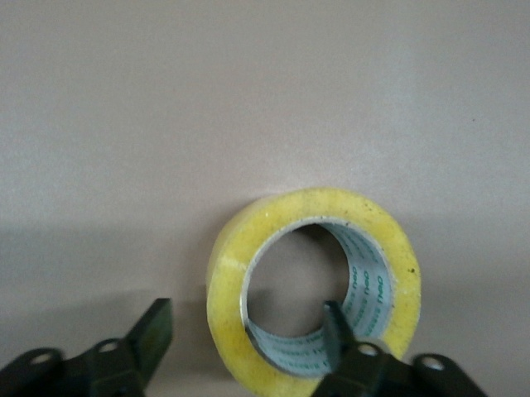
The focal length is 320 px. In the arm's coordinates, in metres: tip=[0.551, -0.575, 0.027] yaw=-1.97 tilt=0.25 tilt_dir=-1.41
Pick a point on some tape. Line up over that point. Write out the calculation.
Tape: pixel (275, 365)
Going straight down, the gripper lands at: (247, 323)
Gap right in the image ≈ 0.010 m
Gap up in the image ≈ -0.014 m
Image right, in the arm's axes = (cos(yaw), sin(yaw)) = (cos(-1.97), sin(-1.97)) = (-0.389, -0.921)
Image up, in the arm's axes = (-sin(yaw), cos(yaw)) = (0.921, -0.389)
Move = gap right × image right + gap up × image up = 0.010 × (-0.389, -0.921) + (-0.014) × (0.921, -0.389) = (-0.017, -0.004) m
Target = tip + move = (0.551, -0.575) + (-0.017, -0.004) = (0.534, -0.579) m
Length of the move = √((-0.017)² + (-0.004)²) = 0.017 m
Lined up already (within 0.02 m)? 0.017 < 0.02, so yes
